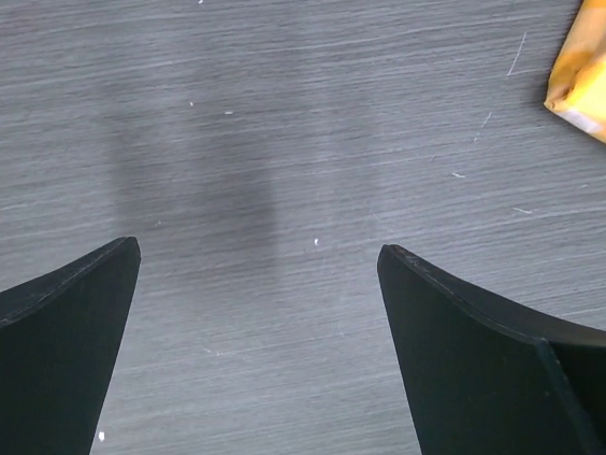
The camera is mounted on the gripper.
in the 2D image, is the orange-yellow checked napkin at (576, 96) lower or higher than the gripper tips Higher
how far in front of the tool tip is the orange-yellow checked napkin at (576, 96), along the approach Around 11.1 centimetres
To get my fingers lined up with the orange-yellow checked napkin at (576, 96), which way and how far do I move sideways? Right 17.4 centimetres
